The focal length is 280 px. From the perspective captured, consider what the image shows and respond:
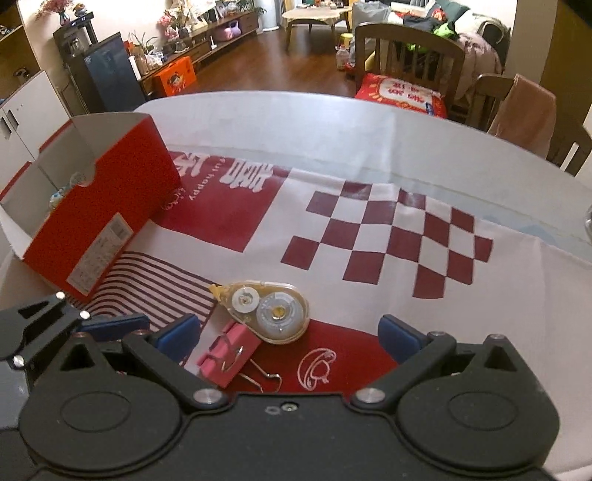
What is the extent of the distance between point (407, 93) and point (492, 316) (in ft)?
2.872

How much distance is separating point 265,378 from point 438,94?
1.121 meters

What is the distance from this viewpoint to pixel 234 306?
22.5 cm

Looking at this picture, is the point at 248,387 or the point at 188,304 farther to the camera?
the point at 188,304

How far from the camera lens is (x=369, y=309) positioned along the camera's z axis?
0.218 meters

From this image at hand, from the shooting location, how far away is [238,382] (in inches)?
7.94

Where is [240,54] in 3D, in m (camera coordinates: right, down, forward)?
(-0.611, -2.422, 2.671)

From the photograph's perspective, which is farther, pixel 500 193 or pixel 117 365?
pixel 500 193

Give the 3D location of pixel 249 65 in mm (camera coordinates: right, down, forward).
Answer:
(-440, -2007, 2408)

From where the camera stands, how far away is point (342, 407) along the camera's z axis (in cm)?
5.4

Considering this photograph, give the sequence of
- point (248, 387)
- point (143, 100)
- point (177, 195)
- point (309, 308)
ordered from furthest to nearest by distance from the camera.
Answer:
point (143, 100), point (177, 195), point (309, 308), point (248, 387)

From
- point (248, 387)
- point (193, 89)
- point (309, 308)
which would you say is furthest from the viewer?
point (193, 89)

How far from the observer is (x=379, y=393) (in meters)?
0.058

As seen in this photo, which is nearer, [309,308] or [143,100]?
[309,308]

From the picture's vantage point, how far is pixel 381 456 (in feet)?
0.126

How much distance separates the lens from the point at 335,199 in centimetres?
29.4

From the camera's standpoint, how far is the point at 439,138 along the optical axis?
1.123 ft

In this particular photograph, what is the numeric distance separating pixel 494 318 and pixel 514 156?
0.302 m

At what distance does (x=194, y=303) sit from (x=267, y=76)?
101.33 inches

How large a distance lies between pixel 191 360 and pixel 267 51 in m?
3.529

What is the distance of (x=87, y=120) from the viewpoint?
1.056 ft

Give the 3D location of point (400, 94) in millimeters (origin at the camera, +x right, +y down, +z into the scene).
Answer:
(376, -545, 772)

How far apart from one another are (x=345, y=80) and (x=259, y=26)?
8.407ft
